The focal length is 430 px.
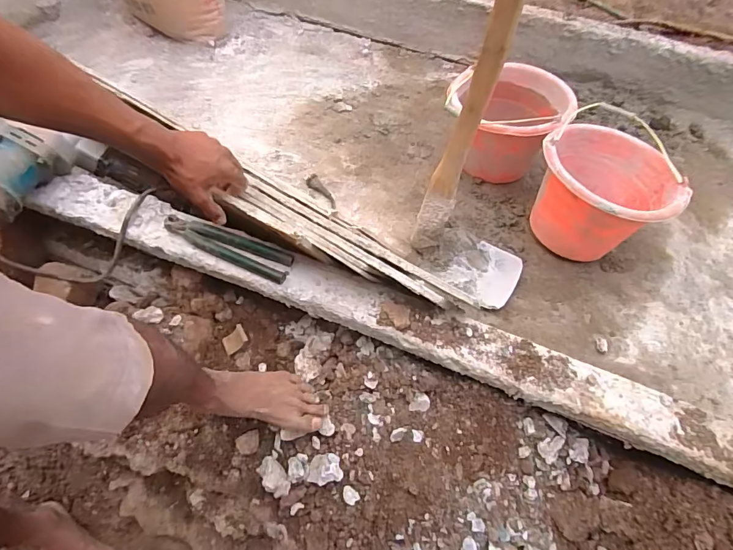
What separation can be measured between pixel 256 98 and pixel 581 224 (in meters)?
0.951

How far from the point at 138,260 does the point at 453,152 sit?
2.090 feet

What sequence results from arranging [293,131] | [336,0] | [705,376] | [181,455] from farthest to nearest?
[336,0]
[293,131]
[705,376]
[181,455]

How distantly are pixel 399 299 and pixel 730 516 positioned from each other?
538mm

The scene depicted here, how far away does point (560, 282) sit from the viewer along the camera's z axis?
93.4 centimetres

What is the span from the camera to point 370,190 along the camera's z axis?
107.6 cm

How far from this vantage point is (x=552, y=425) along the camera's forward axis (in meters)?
0.651

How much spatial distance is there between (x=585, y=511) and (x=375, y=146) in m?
0.927

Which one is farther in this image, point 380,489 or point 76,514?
point 76,514

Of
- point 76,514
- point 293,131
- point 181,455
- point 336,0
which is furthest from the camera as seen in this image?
point 336,0

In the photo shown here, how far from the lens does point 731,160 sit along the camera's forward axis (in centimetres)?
121.7

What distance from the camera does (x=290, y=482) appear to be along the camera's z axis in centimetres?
69.0

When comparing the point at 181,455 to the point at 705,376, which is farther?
the point at 705,376

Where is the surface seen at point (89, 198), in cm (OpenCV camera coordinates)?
(-48.4, -13.4, 75.2)

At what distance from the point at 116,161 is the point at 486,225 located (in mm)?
782

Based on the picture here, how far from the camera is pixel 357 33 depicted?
1449 millimetres

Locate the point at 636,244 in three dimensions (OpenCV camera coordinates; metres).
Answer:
(0.635, -0.071, 1.016)

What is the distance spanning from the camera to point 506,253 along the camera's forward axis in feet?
3.151

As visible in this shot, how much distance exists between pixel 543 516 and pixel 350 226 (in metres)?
0.519

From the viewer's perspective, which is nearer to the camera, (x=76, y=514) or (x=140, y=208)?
(x=140, y=208)

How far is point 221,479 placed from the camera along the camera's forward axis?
725 millimetres

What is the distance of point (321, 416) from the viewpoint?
69.9 cm

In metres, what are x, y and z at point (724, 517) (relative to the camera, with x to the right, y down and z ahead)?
(0.489, 0.332, 0.590)
